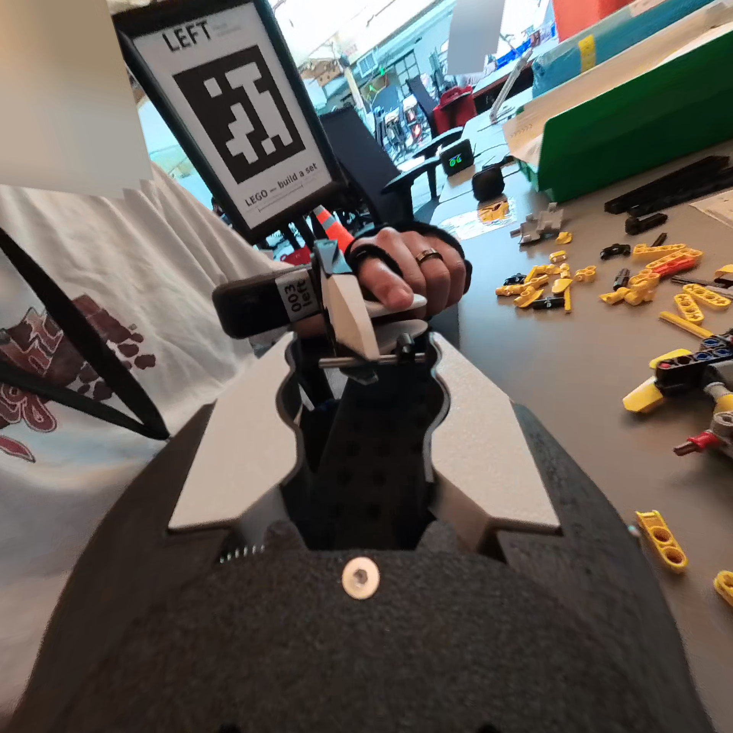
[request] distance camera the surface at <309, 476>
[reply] Roughly 22.7 centimetres.
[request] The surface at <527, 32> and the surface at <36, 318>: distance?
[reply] Roughly 494.0 centimetres.
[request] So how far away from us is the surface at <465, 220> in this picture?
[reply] Looks like 52.7 centimetres.
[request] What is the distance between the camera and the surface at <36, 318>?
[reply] That's 20.5 centimetres.
